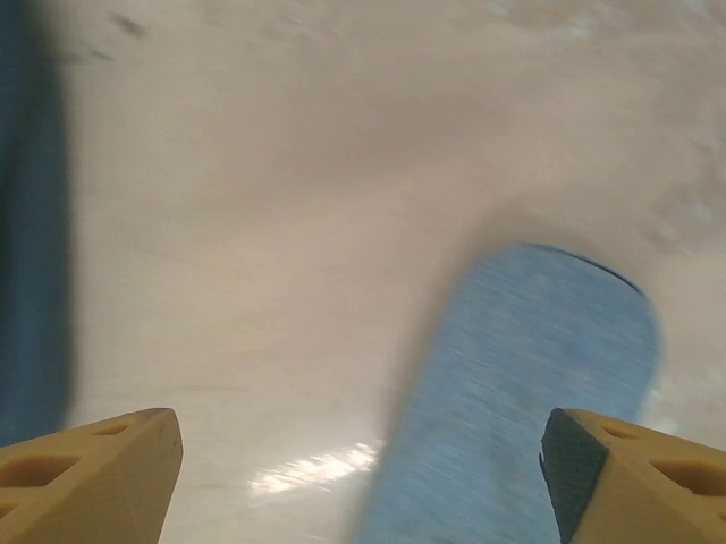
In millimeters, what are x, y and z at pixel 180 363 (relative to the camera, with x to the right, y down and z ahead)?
(-73, 38, 182)

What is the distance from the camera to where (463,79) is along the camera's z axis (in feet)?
0.470

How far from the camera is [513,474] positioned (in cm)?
15.9

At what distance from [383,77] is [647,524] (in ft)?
0.444

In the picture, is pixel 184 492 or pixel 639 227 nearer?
pixel 639 227

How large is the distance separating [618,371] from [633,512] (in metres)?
0.093

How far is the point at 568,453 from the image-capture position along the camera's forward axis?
0.275 ft

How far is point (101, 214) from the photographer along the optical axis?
0.587 feet

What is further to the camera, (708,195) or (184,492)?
(184,492)

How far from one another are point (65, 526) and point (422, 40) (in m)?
0.150

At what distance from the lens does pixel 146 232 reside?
17.6 centimetres

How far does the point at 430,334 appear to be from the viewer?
15.8 cm

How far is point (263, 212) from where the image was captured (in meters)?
0.164

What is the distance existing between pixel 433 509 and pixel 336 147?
139 mm

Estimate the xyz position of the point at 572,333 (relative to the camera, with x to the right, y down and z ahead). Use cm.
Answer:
(7.1, 2.1, 14.8)

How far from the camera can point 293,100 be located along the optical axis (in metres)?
0.156
